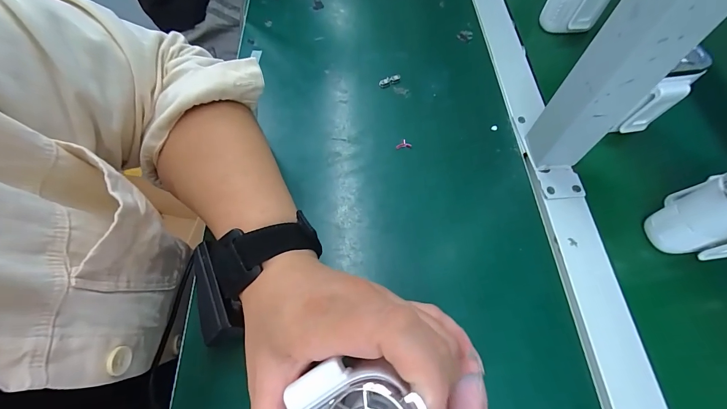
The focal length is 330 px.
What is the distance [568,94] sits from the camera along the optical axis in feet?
0.887

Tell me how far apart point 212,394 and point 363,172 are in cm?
21.2

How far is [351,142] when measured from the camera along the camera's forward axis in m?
0.333

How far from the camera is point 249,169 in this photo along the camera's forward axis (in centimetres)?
23.6

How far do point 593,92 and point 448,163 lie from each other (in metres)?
0.125

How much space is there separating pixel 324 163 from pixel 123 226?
17.2 cm

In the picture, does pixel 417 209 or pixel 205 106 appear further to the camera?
pixel 417 209

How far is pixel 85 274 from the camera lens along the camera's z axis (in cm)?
17.6

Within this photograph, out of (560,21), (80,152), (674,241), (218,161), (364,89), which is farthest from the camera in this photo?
(560,21)

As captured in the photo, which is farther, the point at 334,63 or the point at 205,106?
the point at 334,63

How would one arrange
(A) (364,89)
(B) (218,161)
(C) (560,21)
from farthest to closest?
(C) (560,21)
(A) (364,89)
(B) (218,161)

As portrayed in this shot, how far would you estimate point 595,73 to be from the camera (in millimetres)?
239

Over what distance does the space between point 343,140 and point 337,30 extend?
0.175 metres

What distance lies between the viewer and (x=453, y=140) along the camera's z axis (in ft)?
1.103

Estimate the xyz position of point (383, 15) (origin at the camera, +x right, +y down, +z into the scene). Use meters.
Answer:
(0.026, -0.241, 0.426)

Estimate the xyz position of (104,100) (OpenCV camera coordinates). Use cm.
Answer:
(-16.8, -6.7, 21.7)

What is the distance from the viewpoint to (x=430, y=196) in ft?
1.013

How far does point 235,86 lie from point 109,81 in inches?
3.06

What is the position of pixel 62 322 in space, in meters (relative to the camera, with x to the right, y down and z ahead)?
(-0.153, 0.060, 0.170)

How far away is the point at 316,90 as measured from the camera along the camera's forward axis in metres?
0.364

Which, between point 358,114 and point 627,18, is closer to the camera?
point 627,18

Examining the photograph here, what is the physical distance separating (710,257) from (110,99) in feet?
1.522

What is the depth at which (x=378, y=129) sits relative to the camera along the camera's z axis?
1.123 feet
